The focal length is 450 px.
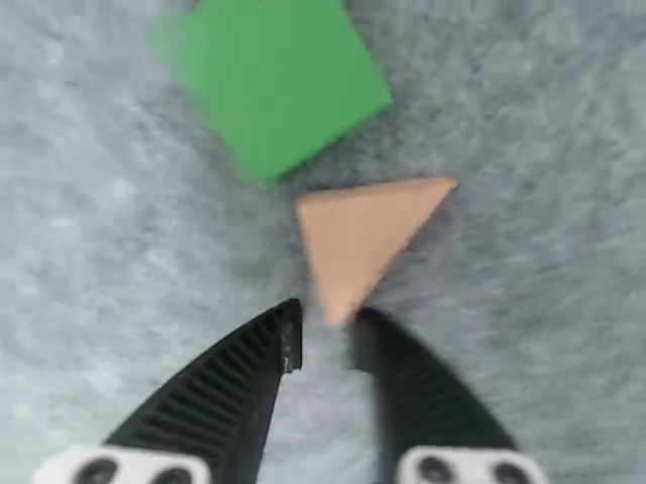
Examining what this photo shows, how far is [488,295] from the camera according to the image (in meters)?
0.117

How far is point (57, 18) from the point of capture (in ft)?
0.331

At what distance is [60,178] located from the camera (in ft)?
0.376

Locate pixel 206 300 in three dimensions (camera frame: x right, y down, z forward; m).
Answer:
(-0.035, 0.016, 0.124)

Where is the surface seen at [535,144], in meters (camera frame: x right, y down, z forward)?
(0.045, -0.022, 0.103)

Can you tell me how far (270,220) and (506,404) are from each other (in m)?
0.084

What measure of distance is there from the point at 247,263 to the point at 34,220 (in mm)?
57

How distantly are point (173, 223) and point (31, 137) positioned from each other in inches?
1.54

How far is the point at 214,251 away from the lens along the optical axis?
119 millimetres

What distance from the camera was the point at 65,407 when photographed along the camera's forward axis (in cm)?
14.2

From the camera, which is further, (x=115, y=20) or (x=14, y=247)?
(x=14, y=247)

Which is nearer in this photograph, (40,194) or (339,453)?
(40,194)

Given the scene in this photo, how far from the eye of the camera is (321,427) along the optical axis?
0.136 metres

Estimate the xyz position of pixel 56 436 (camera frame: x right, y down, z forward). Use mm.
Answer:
(-89, 62, 146)

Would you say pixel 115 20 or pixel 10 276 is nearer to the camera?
pixel 115 20

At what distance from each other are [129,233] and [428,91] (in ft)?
0.270

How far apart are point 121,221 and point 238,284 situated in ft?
0.111

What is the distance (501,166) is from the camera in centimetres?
10.5

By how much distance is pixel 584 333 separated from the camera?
119 millimetres

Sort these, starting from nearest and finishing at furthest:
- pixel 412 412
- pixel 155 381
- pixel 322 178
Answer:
pixel 412 412
pixel 322 178
pixel 155 381

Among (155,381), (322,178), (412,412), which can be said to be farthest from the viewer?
(155,381)

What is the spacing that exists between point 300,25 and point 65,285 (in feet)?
0.309

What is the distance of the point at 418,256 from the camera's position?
115mm
